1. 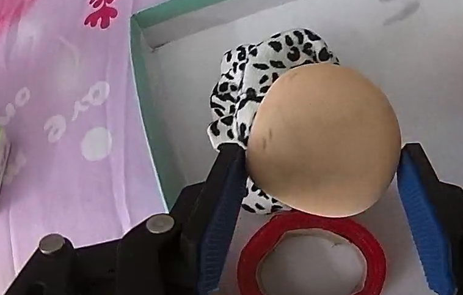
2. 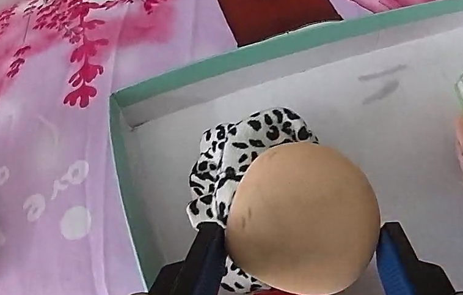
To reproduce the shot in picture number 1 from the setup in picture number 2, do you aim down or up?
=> down
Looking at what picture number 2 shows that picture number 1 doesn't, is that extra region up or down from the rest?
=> up
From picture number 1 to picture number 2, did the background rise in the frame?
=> no
